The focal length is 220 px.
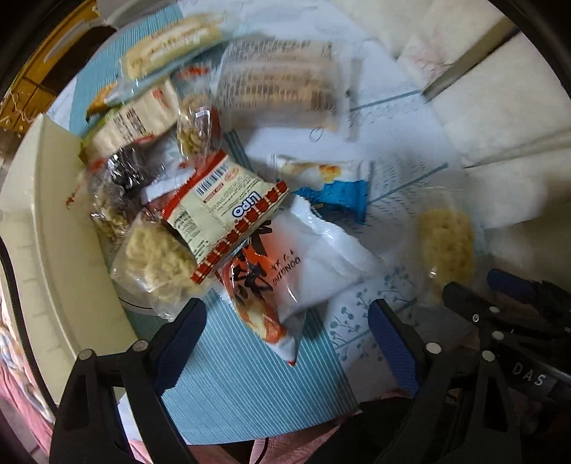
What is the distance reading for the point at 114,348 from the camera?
5.60 inches

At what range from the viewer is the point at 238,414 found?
19.0 cm

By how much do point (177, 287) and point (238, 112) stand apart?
143 millimetres

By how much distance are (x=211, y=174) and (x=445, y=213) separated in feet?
0.67

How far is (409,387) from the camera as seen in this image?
60 mm

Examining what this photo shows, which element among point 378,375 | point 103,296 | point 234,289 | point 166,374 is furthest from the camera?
point 378,375

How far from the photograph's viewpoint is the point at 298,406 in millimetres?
189

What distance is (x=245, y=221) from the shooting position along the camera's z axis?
12.6 cm

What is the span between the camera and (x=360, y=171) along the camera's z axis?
0.18 meters

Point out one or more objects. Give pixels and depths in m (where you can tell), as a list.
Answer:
- striped teal mat [242,386]: 0.188 m
- cream tray [53,228]

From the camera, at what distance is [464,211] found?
0.18m

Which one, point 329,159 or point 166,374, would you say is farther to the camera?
point 329,159

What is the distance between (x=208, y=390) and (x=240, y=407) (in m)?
0.04

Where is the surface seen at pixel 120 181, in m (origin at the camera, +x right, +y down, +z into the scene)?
(-0.146, -0.054, 0.151)

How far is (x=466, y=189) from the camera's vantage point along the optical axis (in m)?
0.17

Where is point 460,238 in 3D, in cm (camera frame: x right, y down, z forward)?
(16.1, -0.4, 15.4)

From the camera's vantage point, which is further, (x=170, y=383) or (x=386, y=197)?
(x=386, y=197)

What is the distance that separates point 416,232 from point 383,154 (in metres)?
0.08
